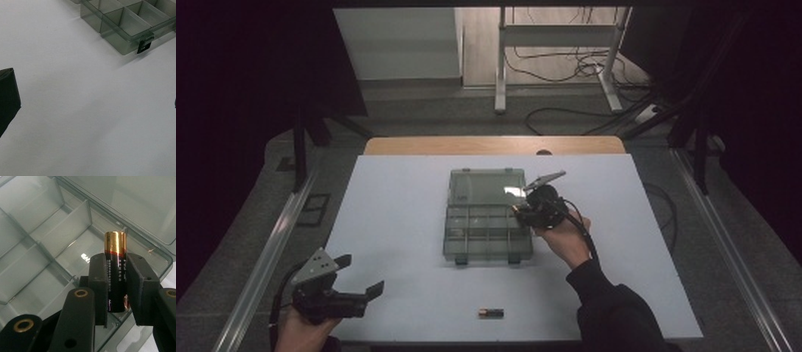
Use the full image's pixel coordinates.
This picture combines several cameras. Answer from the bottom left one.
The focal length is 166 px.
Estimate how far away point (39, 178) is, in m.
0.204
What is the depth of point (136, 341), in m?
0.121
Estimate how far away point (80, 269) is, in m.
0.176
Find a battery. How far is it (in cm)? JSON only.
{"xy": [115, 272], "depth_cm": 9.3}
